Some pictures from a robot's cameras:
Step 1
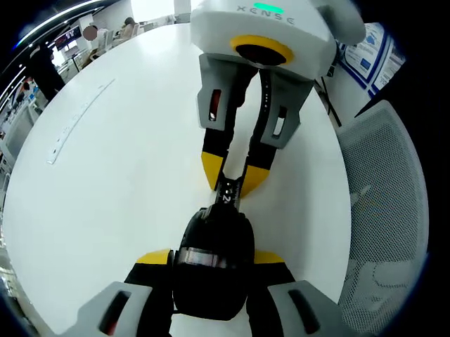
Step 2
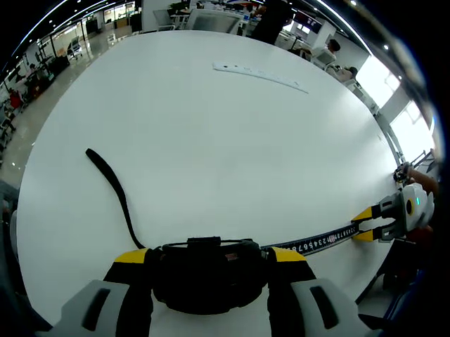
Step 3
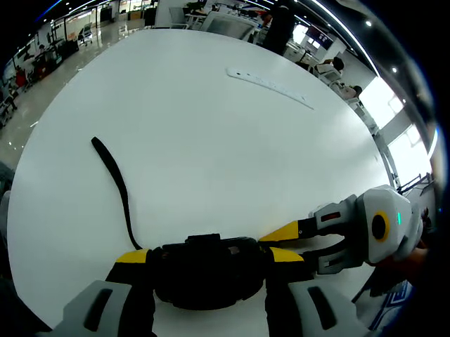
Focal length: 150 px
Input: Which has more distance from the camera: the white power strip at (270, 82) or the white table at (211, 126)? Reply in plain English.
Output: Comparing the white power strip at (270, 82) and the white table at (211, 126), the more distant object is the white power strip.
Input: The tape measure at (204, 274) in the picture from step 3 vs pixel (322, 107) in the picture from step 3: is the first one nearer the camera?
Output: yes
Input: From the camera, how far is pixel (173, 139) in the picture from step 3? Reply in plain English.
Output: Pixel (173, 139) in the picture from step 3 has a depth from the camera of 19cm.
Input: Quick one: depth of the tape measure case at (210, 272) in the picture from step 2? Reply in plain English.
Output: The camera sees the tape measure case at (210, 272) in the picture from step 2 at a depth of 7cm.
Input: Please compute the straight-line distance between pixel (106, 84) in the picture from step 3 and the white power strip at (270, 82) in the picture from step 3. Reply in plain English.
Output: Measured in 3D, the distance from pixel (106, 84) in the picture from step 3 to the white power strip at (270, 82) in the picture from step 3 is 42cm.
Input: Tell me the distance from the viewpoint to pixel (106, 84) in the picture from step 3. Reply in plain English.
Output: The depth at pixel (106, 84) in the picture from step 3 is 20cm.
